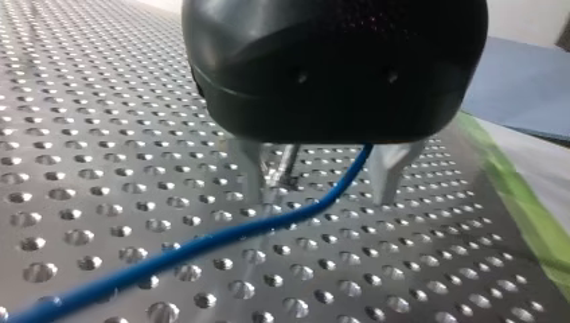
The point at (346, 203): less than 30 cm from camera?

Yep.

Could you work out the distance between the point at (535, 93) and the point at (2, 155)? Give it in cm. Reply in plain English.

Measured point to point, the point at (535, 93) and the point at (2, 155) are 84.6 cm apart.

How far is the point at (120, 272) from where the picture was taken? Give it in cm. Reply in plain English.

The distance from the camera to the point at (120, 272) comes out to 13.5 cm.

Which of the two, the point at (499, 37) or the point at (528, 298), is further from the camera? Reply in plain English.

Of the point at (499, 37) and the point at (528, 298), the one sitting further away is the point at (499, 37).

